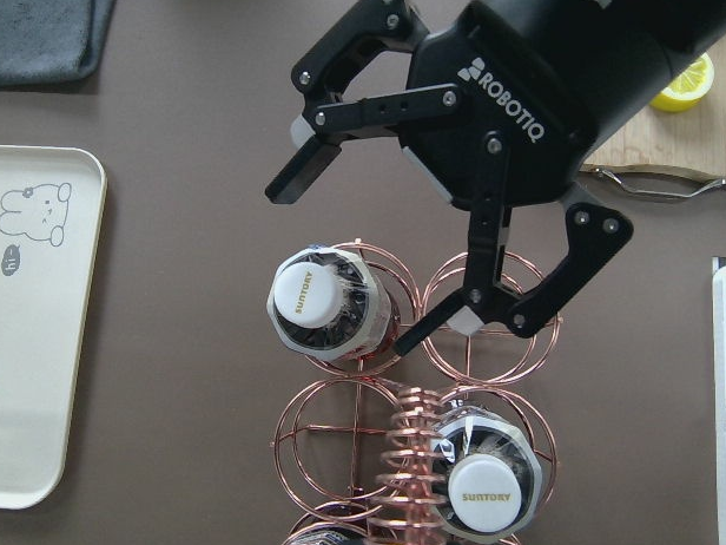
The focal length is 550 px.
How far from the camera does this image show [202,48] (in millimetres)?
526

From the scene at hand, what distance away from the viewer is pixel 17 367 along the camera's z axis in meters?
0.46

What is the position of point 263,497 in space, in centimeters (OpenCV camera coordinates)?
(-8.0, 18.1, 44.0)

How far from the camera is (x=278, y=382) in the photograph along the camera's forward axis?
459 mm

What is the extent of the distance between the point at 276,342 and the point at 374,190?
0.525ft

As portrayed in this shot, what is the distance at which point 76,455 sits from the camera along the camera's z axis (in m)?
0.45

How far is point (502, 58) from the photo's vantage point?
0.18 metres

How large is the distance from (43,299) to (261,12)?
0.33 meters

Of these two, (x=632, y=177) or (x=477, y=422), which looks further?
(x=632, y=177)

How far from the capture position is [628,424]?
0.45 metres

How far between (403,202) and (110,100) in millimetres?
291

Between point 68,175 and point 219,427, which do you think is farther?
point 68,175

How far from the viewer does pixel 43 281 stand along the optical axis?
1.567 feet

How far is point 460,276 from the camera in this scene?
477mm

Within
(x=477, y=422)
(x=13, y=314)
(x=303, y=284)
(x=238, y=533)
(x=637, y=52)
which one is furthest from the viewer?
(x=13, y=314)

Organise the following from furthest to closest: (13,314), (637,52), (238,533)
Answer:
1. (13,314)
2. (238,533)
3. (637,52)

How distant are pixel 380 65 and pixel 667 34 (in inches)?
15.21

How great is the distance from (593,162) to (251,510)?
1.353ft

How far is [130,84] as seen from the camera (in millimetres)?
519

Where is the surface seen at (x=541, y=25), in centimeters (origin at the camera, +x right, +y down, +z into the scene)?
(5.4, -7.5, 16.7)

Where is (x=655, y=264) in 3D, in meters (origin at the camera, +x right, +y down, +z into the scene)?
(0.255, -0.007, 0.477)

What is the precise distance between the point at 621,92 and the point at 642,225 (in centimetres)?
35.6

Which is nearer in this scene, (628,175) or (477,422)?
(477,422)
